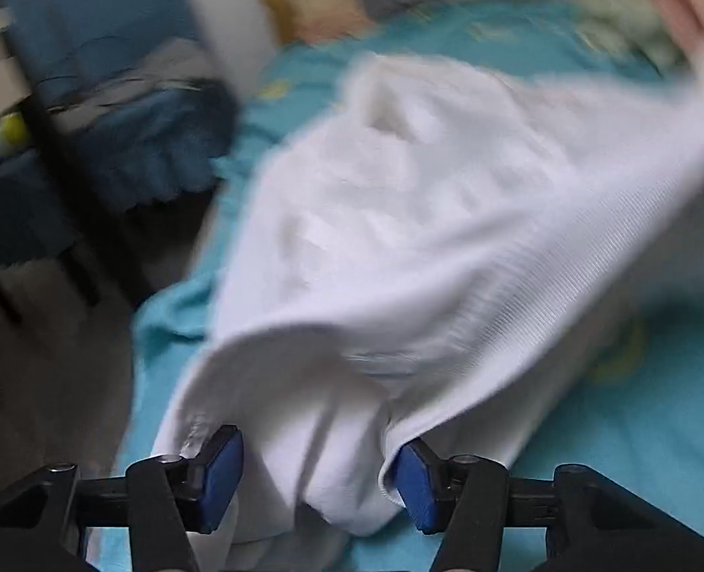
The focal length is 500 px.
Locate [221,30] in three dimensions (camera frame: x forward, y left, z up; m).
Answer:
(1.195, 0.341, 0.707)

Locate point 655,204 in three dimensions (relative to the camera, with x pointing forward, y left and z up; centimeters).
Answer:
(12.7, -9.1, 2.6)

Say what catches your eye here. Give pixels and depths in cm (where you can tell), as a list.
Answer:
- teal bed sheet (643, 454): 17.7 cm
- white T-shirt (444, 215)

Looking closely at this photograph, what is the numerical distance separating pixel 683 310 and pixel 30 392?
1213 millimetres

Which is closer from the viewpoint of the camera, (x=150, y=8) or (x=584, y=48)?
(x=584, y=48)

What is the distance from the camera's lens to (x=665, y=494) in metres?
0.16

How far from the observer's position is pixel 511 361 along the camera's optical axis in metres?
0.14

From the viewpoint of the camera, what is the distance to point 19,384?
3.275ft

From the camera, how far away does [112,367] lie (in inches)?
38.00

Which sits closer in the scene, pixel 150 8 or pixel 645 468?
pixel 645 468

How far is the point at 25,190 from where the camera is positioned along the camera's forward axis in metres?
0.91

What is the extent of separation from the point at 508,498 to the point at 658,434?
0.462 feet

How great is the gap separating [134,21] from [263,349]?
1327 millimetres

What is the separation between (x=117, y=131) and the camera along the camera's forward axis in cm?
91.1

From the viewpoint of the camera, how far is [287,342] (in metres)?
0.14

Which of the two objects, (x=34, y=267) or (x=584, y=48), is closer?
(x=584, y=48)

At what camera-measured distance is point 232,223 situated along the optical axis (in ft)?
1.46

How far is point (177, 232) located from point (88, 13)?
2.265ft
